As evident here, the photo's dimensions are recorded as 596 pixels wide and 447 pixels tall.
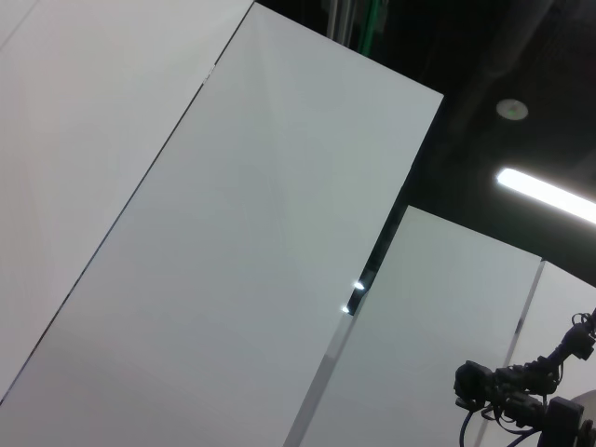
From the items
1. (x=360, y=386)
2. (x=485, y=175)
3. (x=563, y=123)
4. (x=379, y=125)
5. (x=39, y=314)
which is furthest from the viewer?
(x=485, y=175)

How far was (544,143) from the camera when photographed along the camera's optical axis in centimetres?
392.9

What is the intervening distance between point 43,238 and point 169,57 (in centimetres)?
32.1

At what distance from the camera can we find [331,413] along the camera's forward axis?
4.400 ft

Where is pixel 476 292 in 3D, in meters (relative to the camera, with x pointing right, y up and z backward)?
(0.472, -0.170, -1.462)

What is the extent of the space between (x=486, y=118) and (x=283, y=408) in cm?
356.9

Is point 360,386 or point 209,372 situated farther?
point 360,386

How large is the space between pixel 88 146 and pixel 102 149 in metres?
0.03

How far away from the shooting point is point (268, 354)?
0.84 metres

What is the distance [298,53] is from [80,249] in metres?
0.50

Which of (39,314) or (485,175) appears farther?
(485,175)

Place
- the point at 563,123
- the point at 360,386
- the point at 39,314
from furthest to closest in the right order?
the point at 563,123 > the point at 360,386 > the point at 39,314

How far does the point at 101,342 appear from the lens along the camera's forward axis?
32.10 inches

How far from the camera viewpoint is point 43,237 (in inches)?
28.61

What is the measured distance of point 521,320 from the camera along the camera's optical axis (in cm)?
143.9

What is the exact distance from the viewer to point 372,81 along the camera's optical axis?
39.55 inches

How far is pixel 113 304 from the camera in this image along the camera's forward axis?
0.83 metres

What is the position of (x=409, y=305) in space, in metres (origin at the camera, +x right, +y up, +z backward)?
(0.298, -0.202, -1.443)

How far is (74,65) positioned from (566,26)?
3.09m

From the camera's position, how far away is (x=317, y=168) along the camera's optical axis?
934 mm

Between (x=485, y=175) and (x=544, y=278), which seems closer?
(x=544, y=278)

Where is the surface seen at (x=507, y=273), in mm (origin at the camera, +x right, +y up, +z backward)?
(562, -122, -1487)

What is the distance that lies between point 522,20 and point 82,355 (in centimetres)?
275.3
